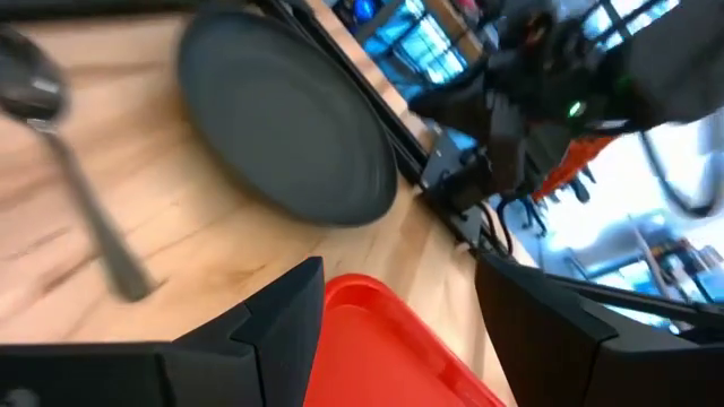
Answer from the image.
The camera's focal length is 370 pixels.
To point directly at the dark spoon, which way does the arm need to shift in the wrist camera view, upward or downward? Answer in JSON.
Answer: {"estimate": "up"}
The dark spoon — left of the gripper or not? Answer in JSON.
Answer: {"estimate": true}
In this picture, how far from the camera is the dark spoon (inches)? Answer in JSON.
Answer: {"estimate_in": 8.5}
